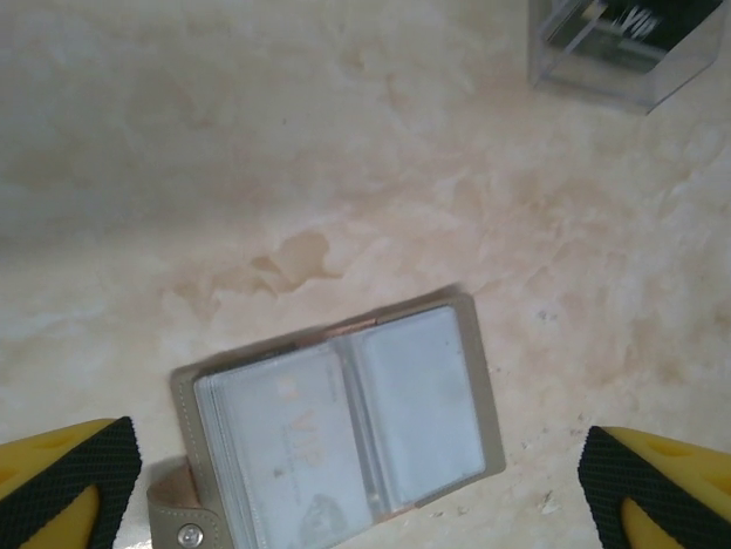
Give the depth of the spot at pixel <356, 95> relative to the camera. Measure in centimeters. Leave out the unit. 24.1
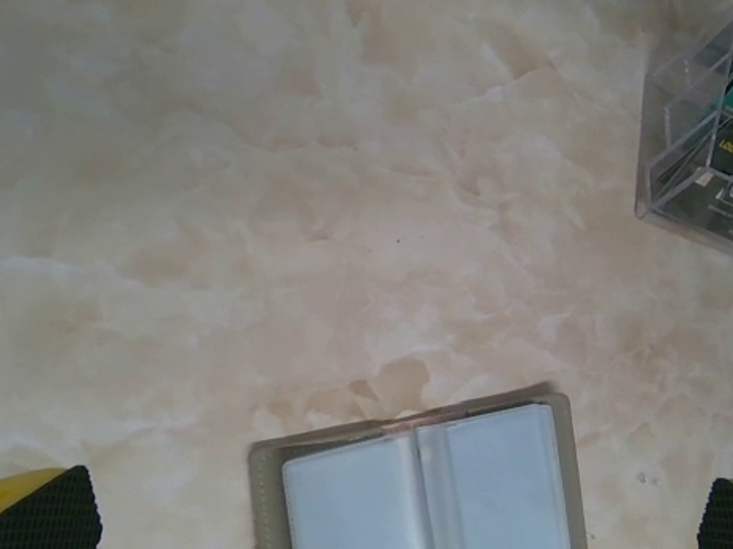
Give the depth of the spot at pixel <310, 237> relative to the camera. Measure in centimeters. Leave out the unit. 27.5
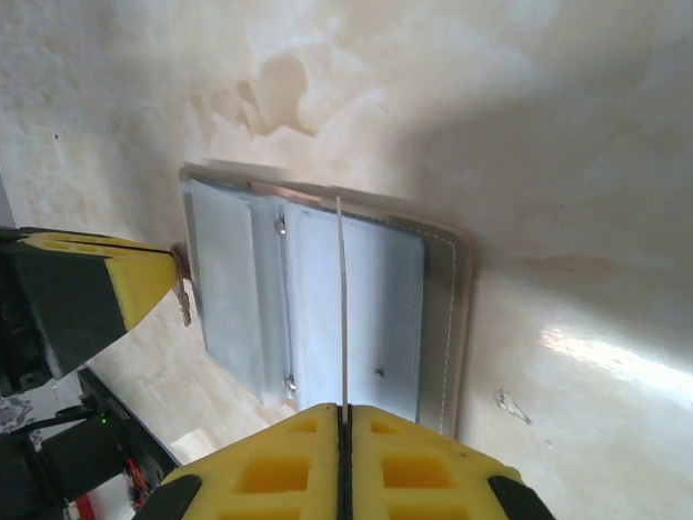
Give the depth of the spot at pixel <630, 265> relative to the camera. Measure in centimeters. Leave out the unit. 9.5
